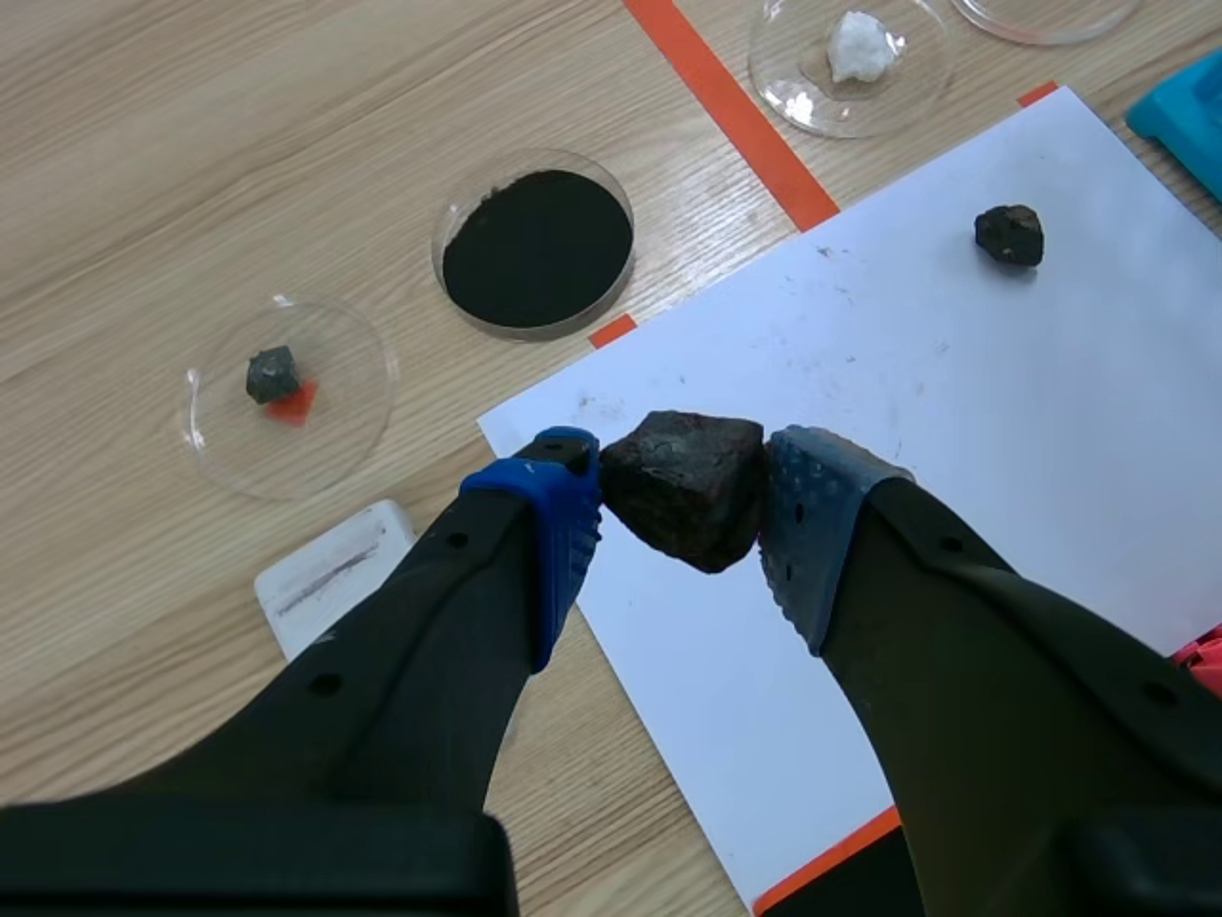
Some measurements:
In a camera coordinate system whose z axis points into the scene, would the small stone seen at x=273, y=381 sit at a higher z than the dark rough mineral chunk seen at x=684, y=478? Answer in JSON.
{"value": "yes"}
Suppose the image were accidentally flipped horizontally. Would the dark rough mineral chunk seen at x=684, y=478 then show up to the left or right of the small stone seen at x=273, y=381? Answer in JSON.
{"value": "left"}
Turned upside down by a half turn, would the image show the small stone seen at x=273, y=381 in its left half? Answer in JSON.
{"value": "no"}
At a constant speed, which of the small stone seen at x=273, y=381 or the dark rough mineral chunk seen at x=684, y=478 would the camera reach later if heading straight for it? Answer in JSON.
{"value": "the small stone"}
